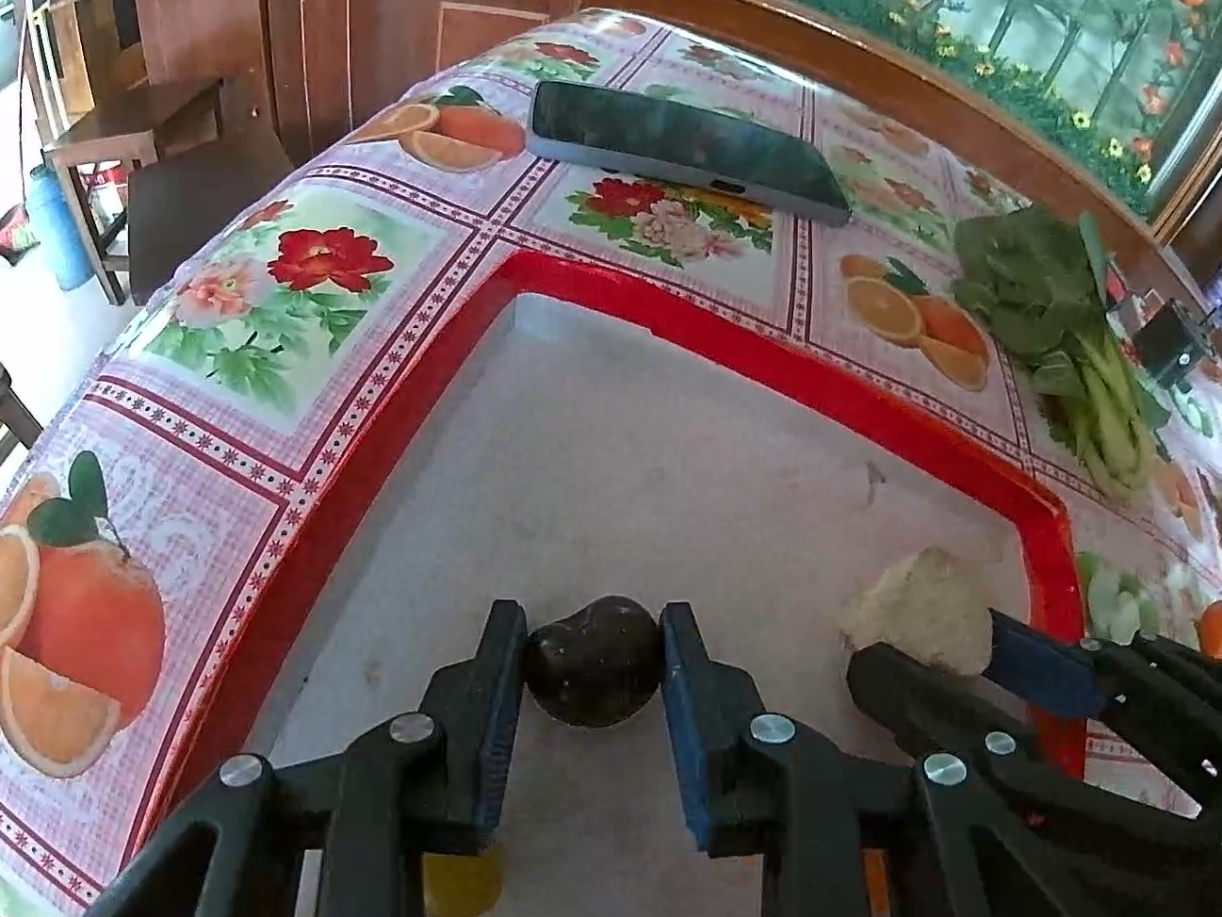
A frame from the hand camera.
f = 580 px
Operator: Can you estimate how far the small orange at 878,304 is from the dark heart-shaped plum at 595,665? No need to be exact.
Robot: Approximately 210 mm.
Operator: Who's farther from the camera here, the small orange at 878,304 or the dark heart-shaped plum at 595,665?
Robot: I'd go with the small orange.
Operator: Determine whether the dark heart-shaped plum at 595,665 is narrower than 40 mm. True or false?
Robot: true
